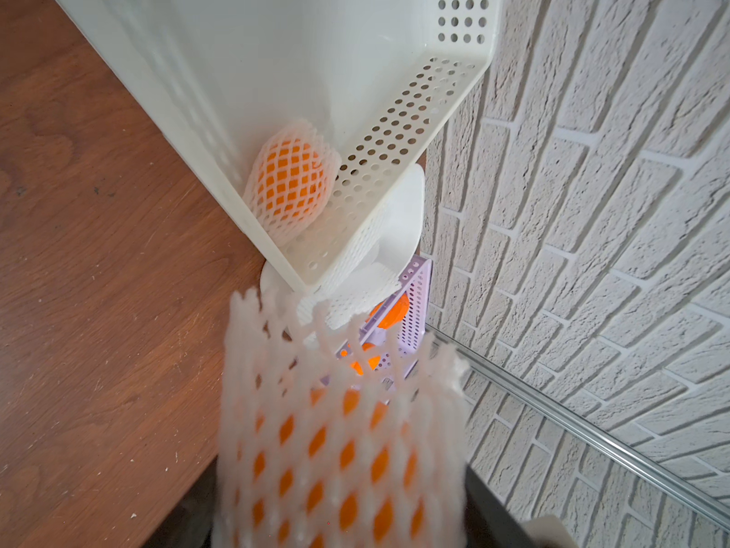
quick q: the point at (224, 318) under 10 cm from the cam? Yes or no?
No

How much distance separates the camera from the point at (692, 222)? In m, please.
0.395 m

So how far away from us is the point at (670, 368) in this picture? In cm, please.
53.0 cm

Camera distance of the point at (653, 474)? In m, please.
0.674 m

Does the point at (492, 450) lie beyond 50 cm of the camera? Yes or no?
Yes

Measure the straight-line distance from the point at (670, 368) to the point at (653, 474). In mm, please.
303 mm

